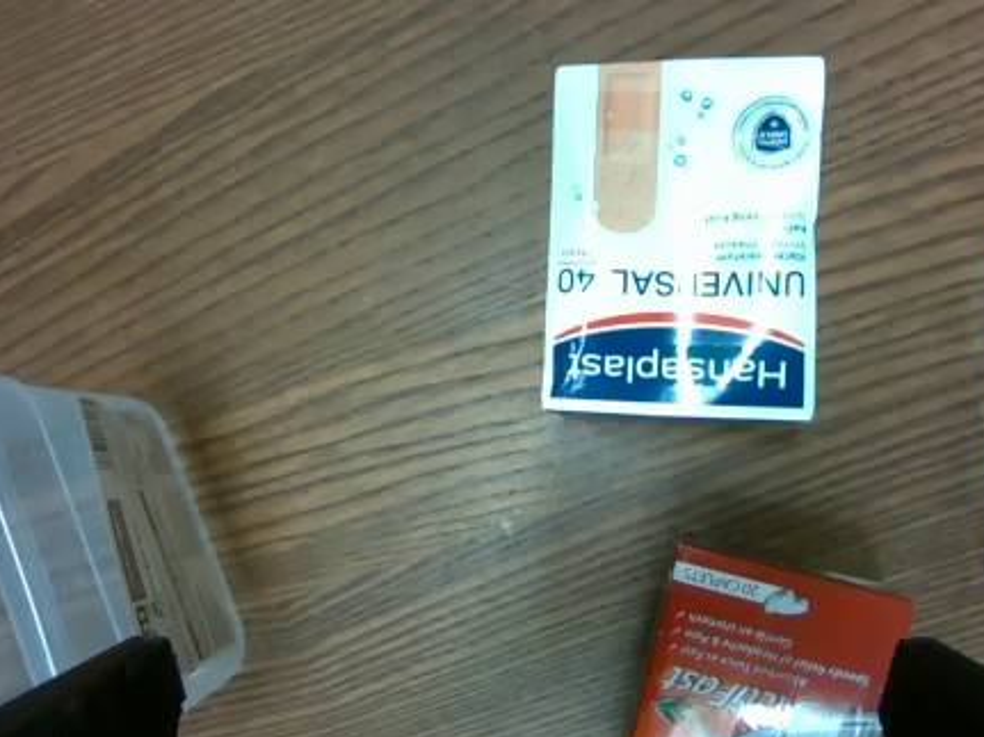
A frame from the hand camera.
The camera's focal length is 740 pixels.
Query: how much do i slide the jaws over and up or down so they're lined up on the red box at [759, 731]
Tell me briefly.
Result: I'd say 7.0 centimetres right and 10.6 centimetres down.
Query: What's the horizontal offset of the container at [7, 546] from the tool tip in this view? Tell me briefly.
Result: Best guess: 12.5 centimetres left.
Query: From the fingertips, how far forward (along the gripper axis) is the red box? Tell me briefly.
Result: I'd say 8.7 centimetres.
Query: How much more must the gripper move forward for its fingers to be level with the container at [7, 546]? Tell me briefly.
Result: Roughly 7.6 centimetres ahead of the tips.
